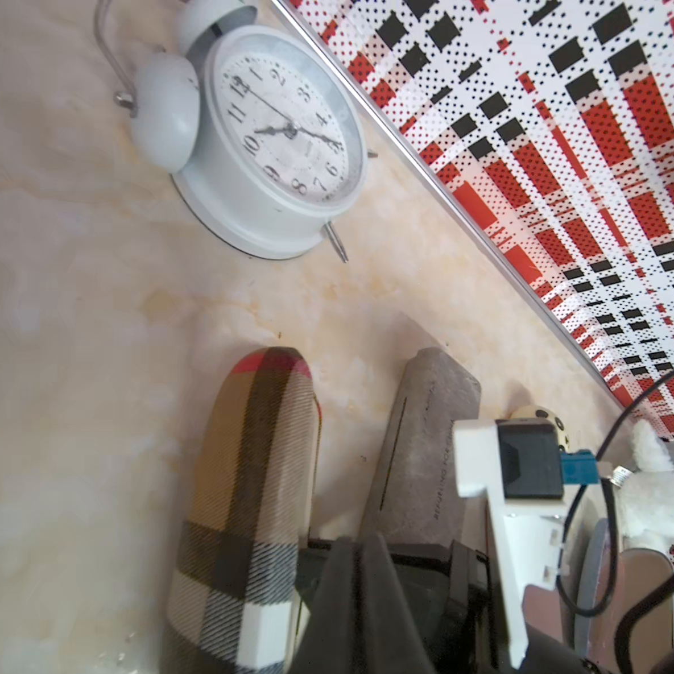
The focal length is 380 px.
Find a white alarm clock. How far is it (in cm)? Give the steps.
Position in the image: (264, 160)
Opposite edges: (198, 216), (320, 60)
Size in pixels = √((320 − 198)² + (216 − 60)²) = 198 px
True size ≈ 11.7 cm
Distance = focal length × true size ÷ size in pixels = 380 × 11.7 ÷ 198 = 22.5 cm
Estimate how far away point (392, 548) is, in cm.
21.3
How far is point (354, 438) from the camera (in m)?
0.264
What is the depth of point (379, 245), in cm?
31.9
